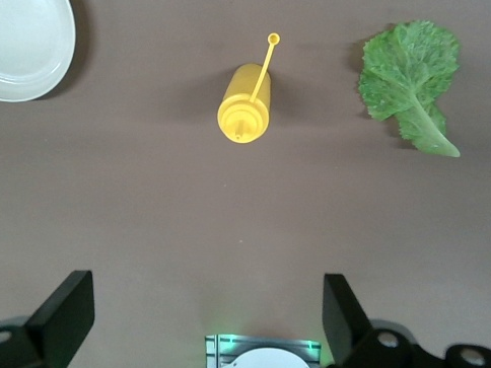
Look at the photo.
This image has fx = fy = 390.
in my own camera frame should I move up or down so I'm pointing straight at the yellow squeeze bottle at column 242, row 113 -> Up from the camera's view.
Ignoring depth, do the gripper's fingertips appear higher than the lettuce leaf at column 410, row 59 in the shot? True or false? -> False.
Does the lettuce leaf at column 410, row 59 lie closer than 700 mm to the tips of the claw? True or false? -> True
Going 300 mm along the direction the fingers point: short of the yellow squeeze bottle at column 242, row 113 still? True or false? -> False
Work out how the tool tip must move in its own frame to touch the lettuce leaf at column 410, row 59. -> It's 209 mm to the right, 118 mm up and 294 mm forward.
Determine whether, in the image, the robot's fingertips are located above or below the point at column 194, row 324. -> The robot's fingertips appear above the point at column 194, row 324 in the image.
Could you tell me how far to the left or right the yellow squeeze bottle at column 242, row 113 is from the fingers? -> Something like 17 mm to the right.
